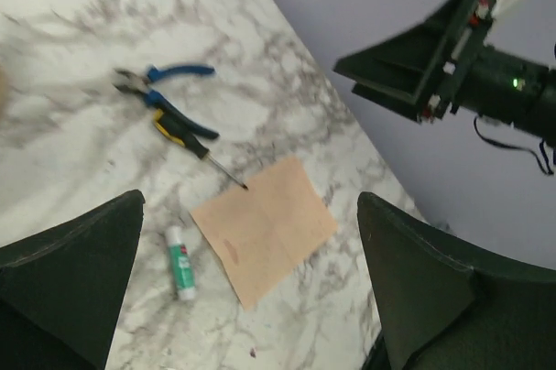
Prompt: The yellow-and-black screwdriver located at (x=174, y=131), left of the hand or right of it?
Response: Left.

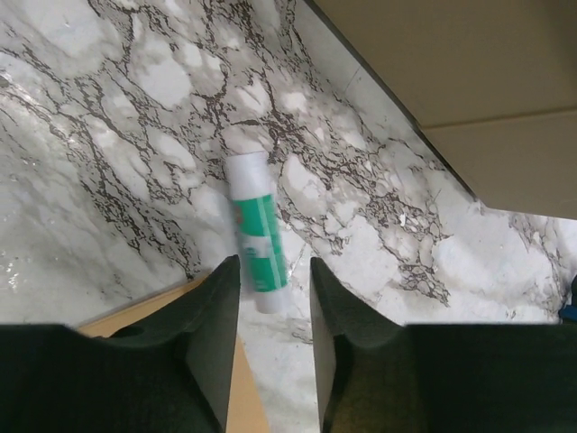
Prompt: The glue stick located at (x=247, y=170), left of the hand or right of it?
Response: Left.

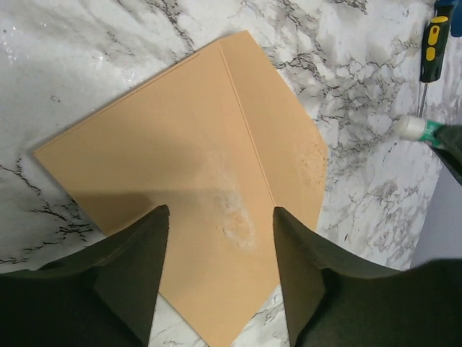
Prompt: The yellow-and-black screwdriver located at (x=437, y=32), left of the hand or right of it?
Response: Right.

